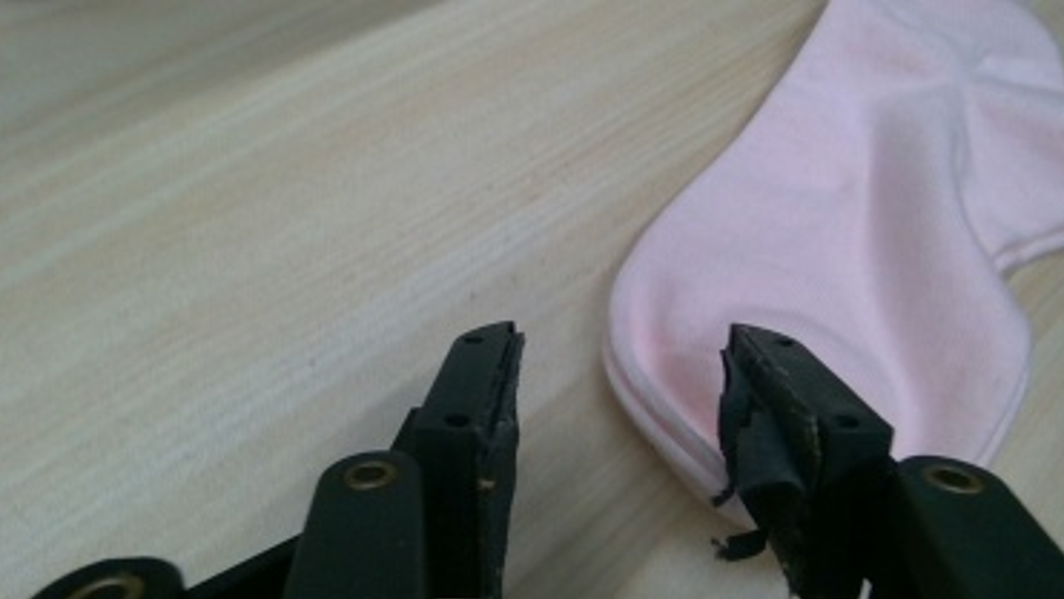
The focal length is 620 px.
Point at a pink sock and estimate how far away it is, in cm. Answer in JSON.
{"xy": [919, 164], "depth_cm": 15.4}
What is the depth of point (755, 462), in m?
0.081
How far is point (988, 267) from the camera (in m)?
0.135
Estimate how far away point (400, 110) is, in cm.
14.9
